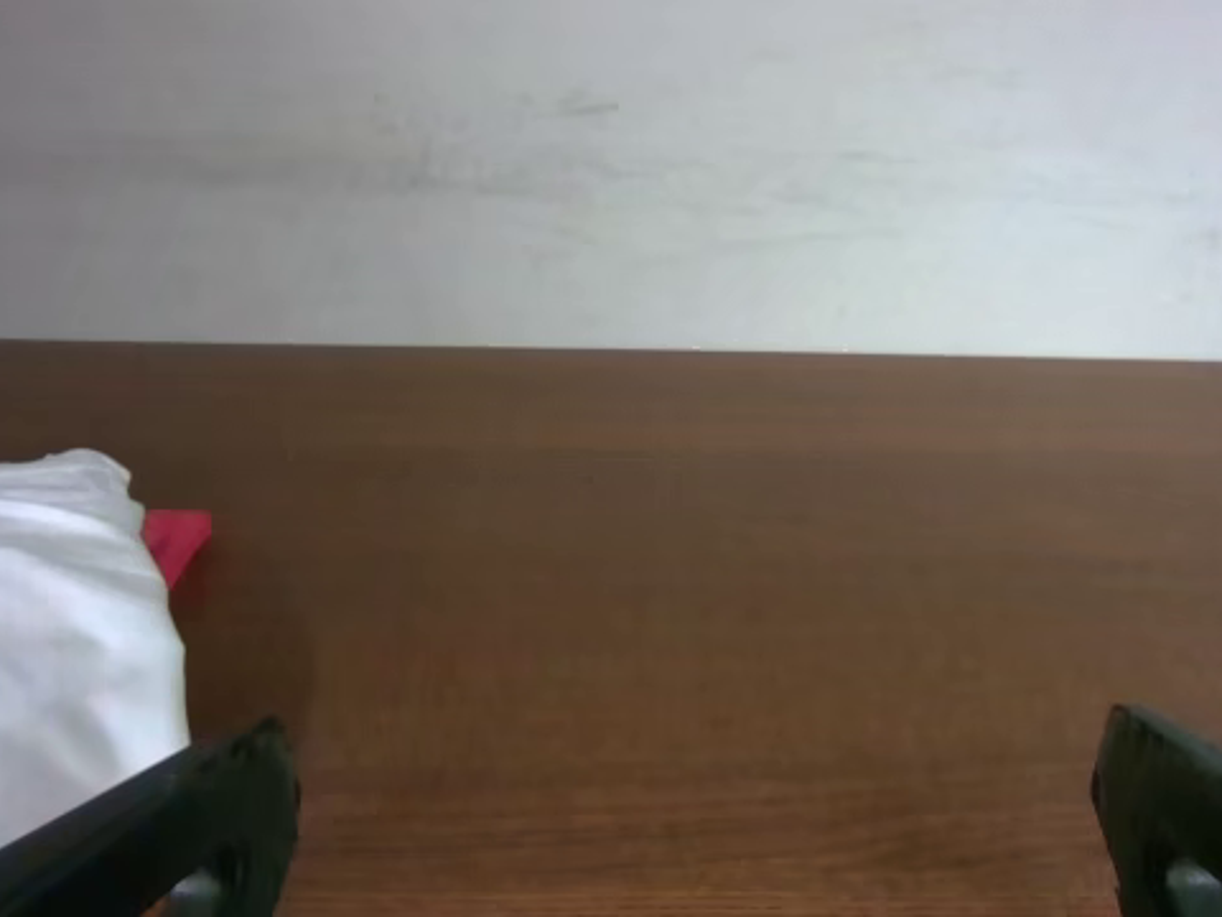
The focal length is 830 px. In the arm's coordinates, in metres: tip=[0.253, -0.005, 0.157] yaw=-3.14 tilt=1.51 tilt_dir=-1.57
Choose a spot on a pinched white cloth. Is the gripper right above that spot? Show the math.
Pinched white cloth: pixel (34, 653)
Spot straight below the gripper: below the picture
Gap right in the picture: about -0.204 m
Gap up in the picture: about 0.123 m
Picture right, in the arm's axes = (cos(yaw), sin(yaw)) = (cos(-3.14), sin(-3.14)) = (-1.000, -0.002)
Picture up, in the arm's axes = (-sin(yaw), cos(yaw)) = (0.002, -1.000)
Move = gap right * picture right + gap up * picture up = -0.204 * (-1.000, -0.002) + 0.123 * (0.002, -1.000) = (0.204, -0.123) m
Target = tip + move = (0.253, -0.005) + (0.204, -0.123) = (0.457, -0.128) m
Distance to move = sqrt(0.204^2 + (-0.123)^2) = 0.238 m
Lined up (within 0.02 m)? 0.238 >= 0.02, so no
